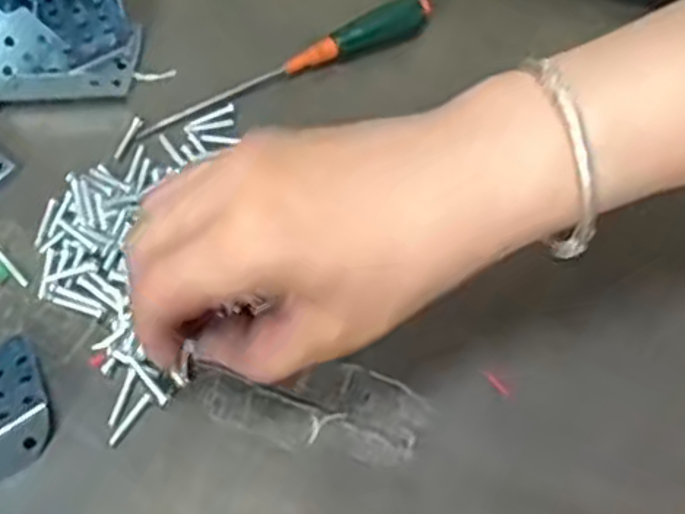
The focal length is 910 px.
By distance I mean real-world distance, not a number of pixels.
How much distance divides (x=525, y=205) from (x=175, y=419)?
151 millimetres

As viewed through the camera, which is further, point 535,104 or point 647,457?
point 647,457

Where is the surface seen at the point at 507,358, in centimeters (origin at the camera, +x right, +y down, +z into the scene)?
(6.4, 3.9, 36.1)

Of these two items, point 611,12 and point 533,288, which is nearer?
point 533,288

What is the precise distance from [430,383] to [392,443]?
0.095 ft

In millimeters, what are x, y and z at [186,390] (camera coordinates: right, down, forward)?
(-60, 51, 343)

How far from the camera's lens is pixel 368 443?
13.36 inches

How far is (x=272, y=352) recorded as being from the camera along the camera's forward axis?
0.305 metres

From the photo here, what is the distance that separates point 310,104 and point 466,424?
0.163 metres

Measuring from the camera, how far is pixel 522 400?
0.355m

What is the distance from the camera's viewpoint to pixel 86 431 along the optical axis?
1.094ft

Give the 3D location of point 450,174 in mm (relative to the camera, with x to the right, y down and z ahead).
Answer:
(33, -25, 280)

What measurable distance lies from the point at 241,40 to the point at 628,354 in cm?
23.5

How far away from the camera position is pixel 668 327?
14.69 inches

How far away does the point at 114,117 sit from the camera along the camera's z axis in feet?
1.346

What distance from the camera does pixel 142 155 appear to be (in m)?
0.396

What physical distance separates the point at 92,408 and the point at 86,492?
31 millimetres

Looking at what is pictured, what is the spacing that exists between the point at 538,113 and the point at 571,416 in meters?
0.127

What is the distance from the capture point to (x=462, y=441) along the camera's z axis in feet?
1.127

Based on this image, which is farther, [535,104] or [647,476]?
[647,476]

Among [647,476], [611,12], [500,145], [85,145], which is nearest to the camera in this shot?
[500,145]

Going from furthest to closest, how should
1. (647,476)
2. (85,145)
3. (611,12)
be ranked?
(611,12) > (85,145) > (647,476)

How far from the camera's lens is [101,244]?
36.7cm
